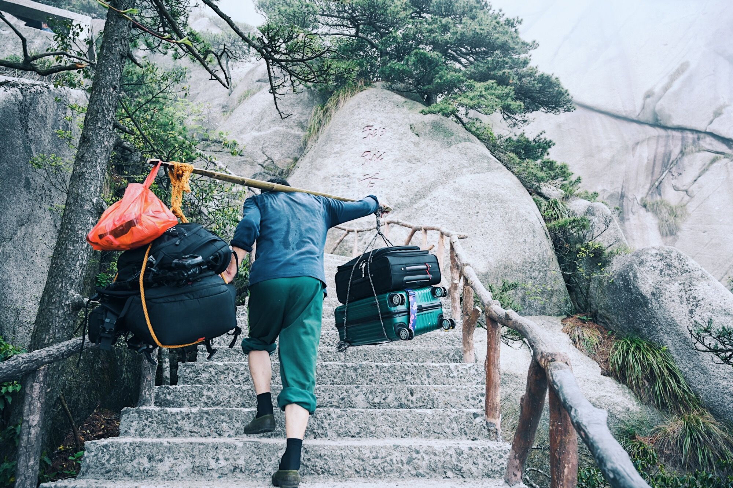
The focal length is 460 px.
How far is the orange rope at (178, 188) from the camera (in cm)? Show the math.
Edges: (182, 162), (182, 222)
Actual size ≈ 38.0 cm
Size in pixels = 222 - 162 = 60 px
Depth = focal length · actual size / size in pixels = 460 · 38.0 / 60 = 291.3 cm
